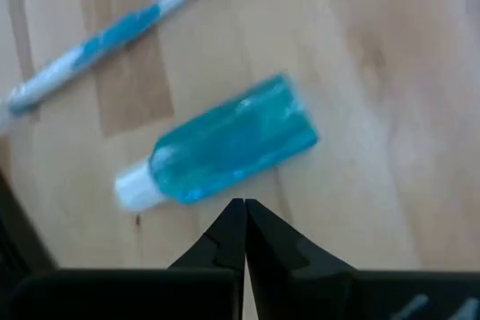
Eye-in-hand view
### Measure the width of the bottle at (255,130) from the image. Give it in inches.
roughly 1.4 inches

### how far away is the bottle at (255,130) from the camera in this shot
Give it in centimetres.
roughly 11.6 centimetres

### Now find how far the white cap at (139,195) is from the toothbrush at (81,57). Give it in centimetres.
roughly 9.2 centimetres

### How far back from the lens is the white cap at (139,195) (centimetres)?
roughly 13.1 centimetres

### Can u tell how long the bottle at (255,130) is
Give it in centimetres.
roughly 9.1 centimetres

